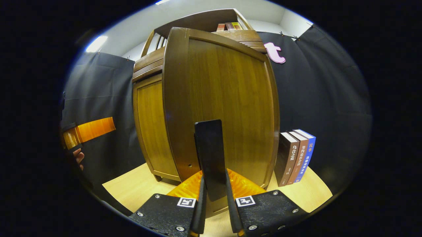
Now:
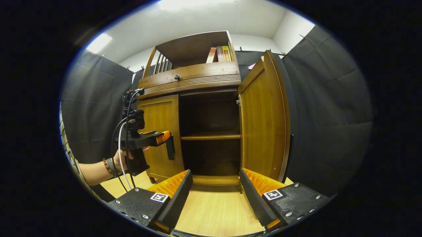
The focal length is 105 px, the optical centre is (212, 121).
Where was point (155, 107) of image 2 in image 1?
[153, 87]
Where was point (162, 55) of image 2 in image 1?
[162, 37]
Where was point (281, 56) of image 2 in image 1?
[293, 39]
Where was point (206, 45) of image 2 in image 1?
[212, 23]
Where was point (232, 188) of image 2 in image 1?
hidden
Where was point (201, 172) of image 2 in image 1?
hidden
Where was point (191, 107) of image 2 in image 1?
hidden
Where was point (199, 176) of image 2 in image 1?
hidden
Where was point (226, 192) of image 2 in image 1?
hidden
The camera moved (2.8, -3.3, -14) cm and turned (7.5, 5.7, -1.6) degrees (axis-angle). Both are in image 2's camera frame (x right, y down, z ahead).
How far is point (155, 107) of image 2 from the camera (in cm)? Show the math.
Match in image 1: (153, 87)
Lens distortion: too large to triangulate
Depth by eye ≈ 49.2 cm
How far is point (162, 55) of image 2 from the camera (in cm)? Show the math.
Match in image 1: (162, 37)
Lens distortion: too large to triangulate
Depth by eye ≈ 74.5 cm
